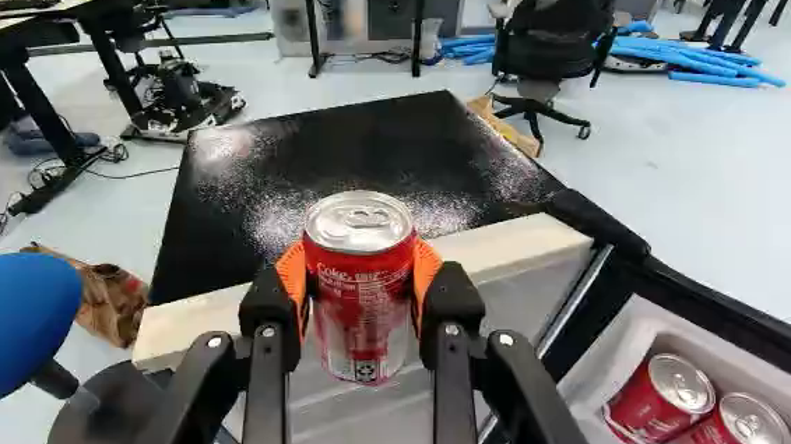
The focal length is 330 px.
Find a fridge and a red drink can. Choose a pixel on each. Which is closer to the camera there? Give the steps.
Fridge: pixel (640, 309), depth ≈ 32.1 cm
Red drink can: pixel (354, 309), depth ≈ 16.5 cm
Comparison: 16.5 < 32.1
Closer: red drink can
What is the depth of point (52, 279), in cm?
59.3
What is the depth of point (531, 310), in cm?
40.5
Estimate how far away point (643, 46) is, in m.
2.625
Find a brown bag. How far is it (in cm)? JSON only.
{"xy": [115, 295], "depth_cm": 99.3}
